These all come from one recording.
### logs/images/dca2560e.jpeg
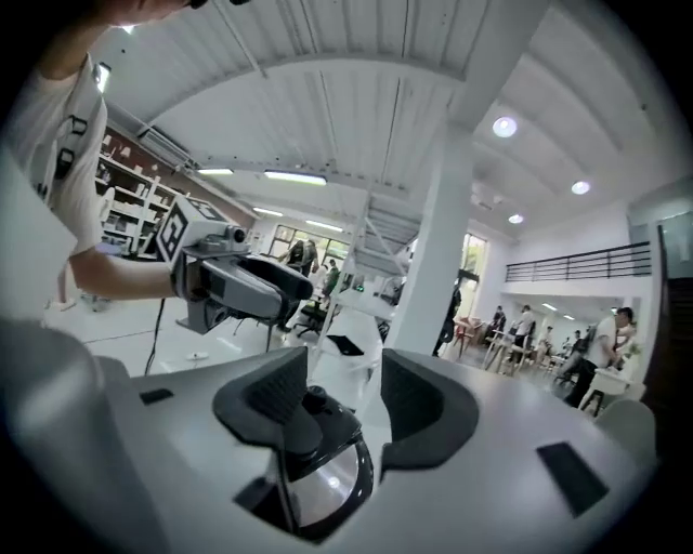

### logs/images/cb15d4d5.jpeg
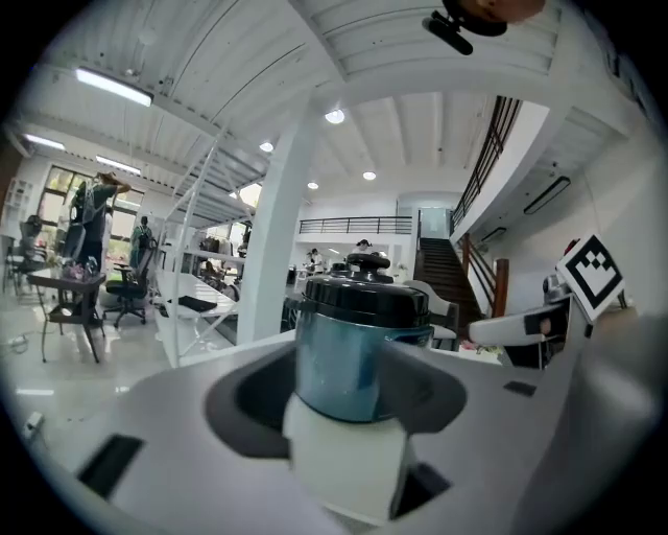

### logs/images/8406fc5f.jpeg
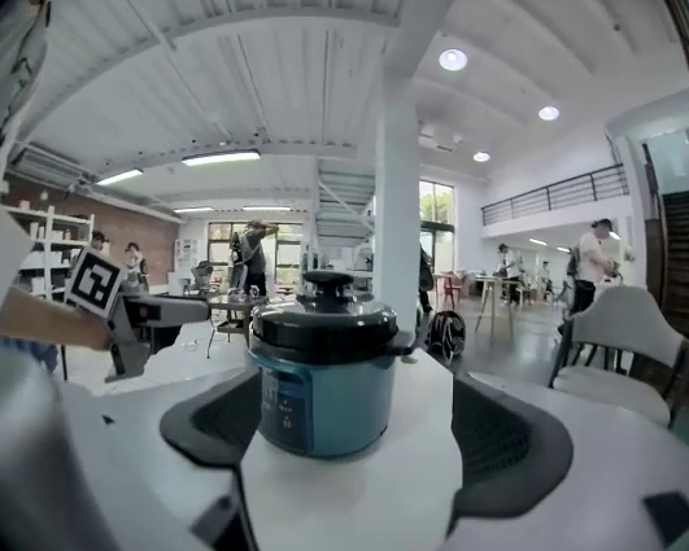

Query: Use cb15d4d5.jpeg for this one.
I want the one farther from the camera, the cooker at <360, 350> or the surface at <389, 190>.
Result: surface at <389, 190>
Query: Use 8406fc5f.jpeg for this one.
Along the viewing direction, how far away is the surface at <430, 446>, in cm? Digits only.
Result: 25
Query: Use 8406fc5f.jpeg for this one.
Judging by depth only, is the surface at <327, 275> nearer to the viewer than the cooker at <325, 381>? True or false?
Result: False
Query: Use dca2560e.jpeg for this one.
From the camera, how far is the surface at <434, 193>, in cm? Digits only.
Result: 95
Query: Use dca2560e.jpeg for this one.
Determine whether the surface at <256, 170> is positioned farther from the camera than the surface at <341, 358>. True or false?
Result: True
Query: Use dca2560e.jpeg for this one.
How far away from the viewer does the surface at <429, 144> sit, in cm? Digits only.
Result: 150
